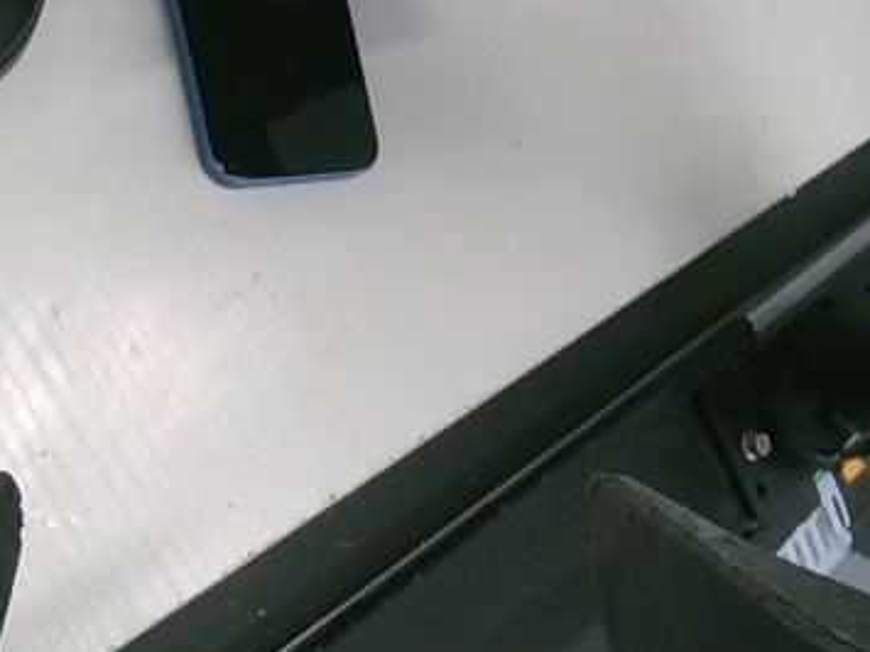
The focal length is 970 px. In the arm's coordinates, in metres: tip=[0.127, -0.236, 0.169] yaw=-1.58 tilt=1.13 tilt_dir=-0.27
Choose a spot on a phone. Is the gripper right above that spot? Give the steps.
Phone: pixel (261, 15)
Spot straight below the gripper: (47, 525)
Gap right in the picture ≈ 0.064 m
Gap up in the picture ≈ 0.182 m
Picture right, in the arm's axes = (cos(yaw), sin(yaw)) = (cos(-1.58), sin(-1.58)) = (-0.009, -1.000)
Picture up, in the arm's axes = (-sin(yaw), cos(yaw)) = (1.000, -0.009)
Move = gap right × picture right + gap up × picture up = 0.064 × (-0.009, -1.000) + 0.182 × (1.000, -0.009) = (0.181, -0.066) m
New position = tip + move = (0.127, -0.236) + (0.181, -0.066) = (0.308, -0.302) m
Distance to move = √(0.181² + (-0.066)²) = 0.193 m
Lined up (within 0.02 m)? 0.193 ≥ 0.02, so no
